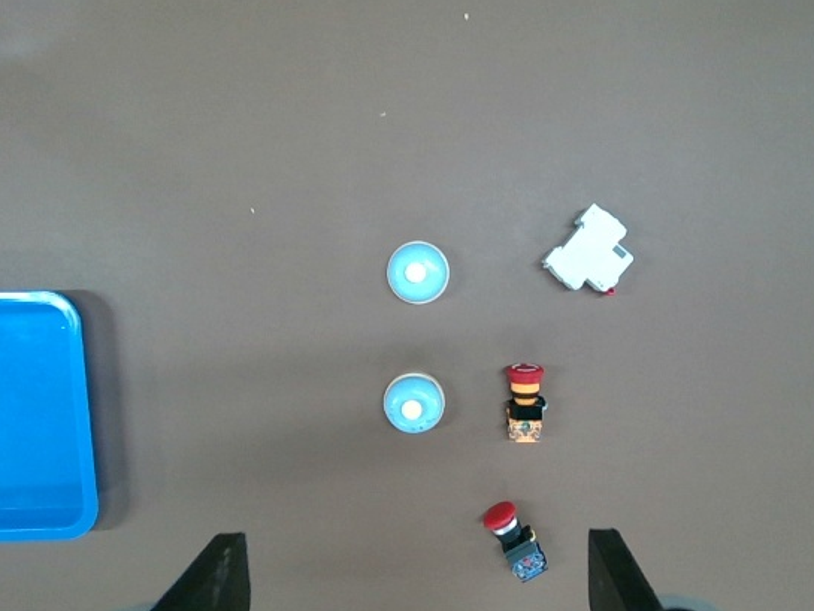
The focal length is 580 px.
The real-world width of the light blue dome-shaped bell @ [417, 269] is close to 2.4 inches.
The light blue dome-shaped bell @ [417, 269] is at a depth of 22.2 inches.
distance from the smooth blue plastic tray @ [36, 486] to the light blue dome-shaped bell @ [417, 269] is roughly 19.1 inches
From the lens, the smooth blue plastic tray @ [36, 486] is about 24.7 inches away.
